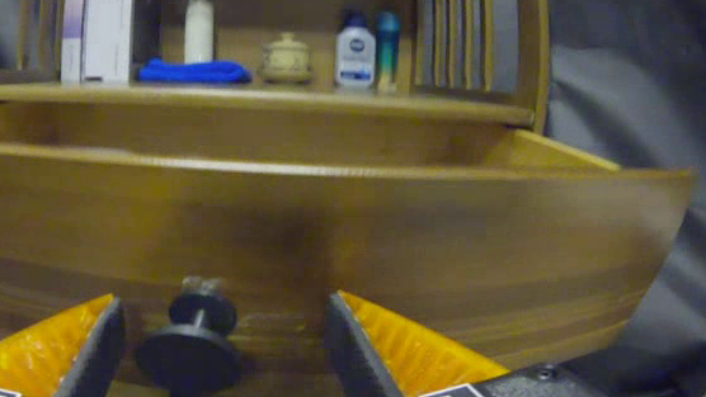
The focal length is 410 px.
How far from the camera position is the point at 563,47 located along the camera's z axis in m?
0.846

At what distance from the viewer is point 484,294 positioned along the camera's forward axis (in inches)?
6.79

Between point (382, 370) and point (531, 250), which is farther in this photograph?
point (531, 250)

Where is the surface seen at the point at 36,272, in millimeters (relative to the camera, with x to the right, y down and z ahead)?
(-124, 41, 128)

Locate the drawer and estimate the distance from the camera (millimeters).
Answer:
(248, 237), 137 millimeters

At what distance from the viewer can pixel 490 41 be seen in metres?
0.418

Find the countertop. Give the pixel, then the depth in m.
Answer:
(248, 95), 0.292 m

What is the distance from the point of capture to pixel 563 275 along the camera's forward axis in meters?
0.183

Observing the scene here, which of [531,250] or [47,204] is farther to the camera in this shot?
[531,250]

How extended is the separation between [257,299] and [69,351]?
2.91 inches

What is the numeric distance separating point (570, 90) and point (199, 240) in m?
0.977

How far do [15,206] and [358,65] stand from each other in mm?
554

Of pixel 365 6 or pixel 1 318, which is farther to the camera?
pixel 365 6

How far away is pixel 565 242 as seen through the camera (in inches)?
6.80

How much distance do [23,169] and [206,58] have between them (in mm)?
486

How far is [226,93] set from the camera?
29.4cm

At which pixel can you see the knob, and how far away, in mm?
[193, 348], 120 mm

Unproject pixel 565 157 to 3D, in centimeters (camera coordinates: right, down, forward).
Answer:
(15.3, -2.5, 25.7)

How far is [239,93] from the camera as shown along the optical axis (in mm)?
301

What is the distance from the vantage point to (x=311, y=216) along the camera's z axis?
13.8cm
